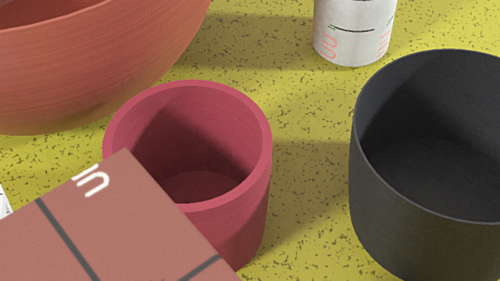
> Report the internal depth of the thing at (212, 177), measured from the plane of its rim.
7.0cm
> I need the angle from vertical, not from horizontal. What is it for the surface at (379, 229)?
4°
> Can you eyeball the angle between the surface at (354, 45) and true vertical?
0°
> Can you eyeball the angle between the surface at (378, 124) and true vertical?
5°
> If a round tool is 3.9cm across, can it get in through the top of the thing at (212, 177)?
Yep
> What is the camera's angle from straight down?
39°
